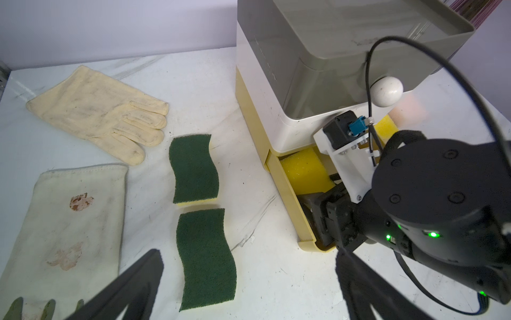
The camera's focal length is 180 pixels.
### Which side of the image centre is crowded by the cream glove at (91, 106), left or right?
Left.

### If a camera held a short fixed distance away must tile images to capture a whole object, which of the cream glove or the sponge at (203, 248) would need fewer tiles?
The sponge.

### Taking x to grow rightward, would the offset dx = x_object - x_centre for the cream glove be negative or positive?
Negative.

